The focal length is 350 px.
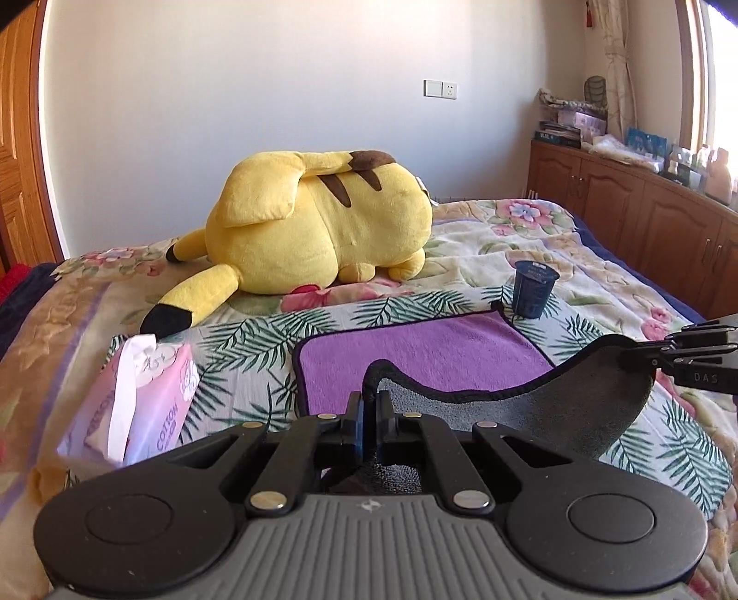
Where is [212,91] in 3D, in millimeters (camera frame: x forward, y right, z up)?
(1072, -661, 942)

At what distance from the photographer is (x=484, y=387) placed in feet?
1.092

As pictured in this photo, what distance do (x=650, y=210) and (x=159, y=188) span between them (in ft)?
6.740

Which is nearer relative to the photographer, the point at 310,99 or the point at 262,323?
the point at 262,323

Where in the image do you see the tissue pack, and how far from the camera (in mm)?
[143, 397], 232 mm

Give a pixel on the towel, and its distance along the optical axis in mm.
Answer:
[415,356], 376 mm

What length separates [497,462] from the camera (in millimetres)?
74

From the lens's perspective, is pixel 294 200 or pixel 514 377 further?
pixel 294 200

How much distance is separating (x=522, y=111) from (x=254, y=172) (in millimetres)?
1652

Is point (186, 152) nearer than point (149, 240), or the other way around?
point (186, 152)

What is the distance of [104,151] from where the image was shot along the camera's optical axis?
1027mm

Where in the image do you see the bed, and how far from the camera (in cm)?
[600, 259], 73.3 cm

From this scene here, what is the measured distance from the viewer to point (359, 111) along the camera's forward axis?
1.300 metres

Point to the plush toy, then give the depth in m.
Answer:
[318, 222], 0.507 m

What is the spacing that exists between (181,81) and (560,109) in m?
1.797

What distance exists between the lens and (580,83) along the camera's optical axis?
54.61 inches

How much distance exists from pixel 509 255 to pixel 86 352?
0.784 metres

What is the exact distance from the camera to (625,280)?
2.041ft

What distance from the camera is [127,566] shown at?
0.111 ft

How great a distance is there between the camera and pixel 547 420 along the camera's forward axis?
0.211 meters

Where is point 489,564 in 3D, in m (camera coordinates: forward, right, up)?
(0.042, 0.019, -0.039)
